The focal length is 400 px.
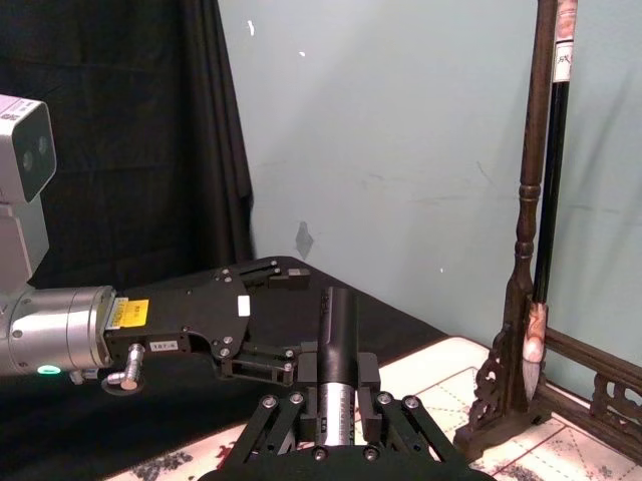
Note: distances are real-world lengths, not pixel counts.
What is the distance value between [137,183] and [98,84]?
0.644 feet

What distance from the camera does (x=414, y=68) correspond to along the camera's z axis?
0.457m

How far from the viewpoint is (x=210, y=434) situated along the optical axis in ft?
1.131

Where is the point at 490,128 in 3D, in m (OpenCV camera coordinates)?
(0.172, -0.112, 0.394)

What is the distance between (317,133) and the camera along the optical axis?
64.7cm

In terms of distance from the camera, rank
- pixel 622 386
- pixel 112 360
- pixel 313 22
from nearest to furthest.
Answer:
pixel 622 386, pixel 112 360, pixel 313 22

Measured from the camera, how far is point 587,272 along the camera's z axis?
0.342 meters

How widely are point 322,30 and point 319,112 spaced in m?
0.118

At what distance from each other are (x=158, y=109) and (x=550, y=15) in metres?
0.760

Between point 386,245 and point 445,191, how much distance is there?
130mm

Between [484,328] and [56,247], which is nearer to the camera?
[484,328]

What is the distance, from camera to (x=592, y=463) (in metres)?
0.289

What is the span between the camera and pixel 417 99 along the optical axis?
18.26 inches

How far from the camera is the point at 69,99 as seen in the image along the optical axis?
713 mm

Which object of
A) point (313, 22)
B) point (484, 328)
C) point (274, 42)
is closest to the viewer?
point (484, 328)

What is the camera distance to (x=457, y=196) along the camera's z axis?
0.441 meters

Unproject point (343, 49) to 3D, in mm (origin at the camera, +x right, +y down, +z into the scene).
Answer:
(35, -269, 552)

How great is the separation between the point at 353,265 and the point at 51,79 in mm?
622

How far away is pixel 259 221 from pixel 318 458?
0.821 meters

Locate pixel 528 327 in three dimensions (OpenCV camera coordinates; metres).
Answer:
(0.141, 0.059, 0.265)

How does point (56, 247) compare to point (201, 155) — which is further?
point (201, 155)

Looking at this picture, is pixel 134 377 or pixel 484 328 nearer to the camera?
pixel 134 377

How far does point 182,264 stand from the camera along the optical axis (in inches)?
35.36
